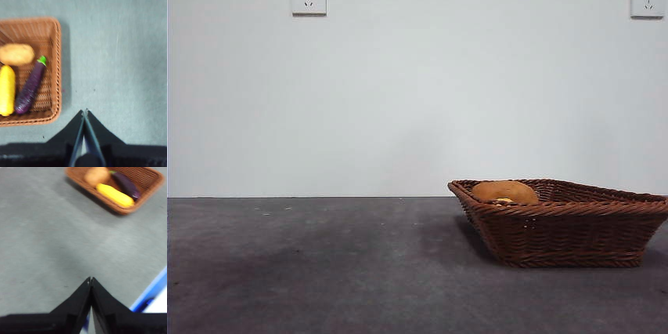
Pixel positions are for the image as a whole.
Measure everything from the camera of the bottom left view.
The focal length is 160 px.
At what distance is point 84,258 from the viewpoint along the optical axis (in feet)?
1.50

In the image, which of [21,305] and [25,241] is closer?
[21,305]

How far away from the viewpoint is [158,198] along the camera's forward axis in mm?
518

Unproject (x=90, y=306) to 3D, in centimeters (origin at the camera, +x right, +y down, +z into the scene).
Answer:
(0.6, 4.3, 12.1)

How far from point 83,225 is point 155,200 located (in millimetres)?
252

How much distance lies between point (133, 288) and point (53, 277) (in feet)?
0.72

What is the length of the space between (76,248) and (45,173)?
38.2cm

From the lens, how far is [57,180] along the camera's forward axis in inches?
24.70

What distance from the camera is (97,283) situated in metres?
0.12

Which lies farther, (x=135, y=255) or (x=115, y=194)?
(x=115, y=194)

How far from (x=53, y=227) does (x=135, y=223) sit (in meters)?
0.26

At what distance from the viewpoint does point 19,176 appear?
0.67 meters

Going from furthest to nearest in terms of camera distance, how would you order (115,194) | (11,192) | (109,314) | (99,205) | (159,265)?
(11,192), (99,205), (115,194), (159,265), (109,314)

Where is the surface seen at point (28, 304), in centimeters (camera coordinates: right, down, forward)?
(-14.4, 13.9, 42.0)

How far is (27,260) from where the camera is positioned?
48.0 centimetres

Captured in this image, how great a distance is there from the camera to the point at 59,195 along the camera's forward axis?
23.10 inches

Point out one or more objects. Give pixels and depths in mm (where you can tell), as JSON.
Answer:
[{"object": "potato", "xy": [95, 175], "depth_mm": 558}, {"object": "blue strip", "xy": [164, 282]}]

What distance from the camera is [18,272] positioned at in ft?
1.53
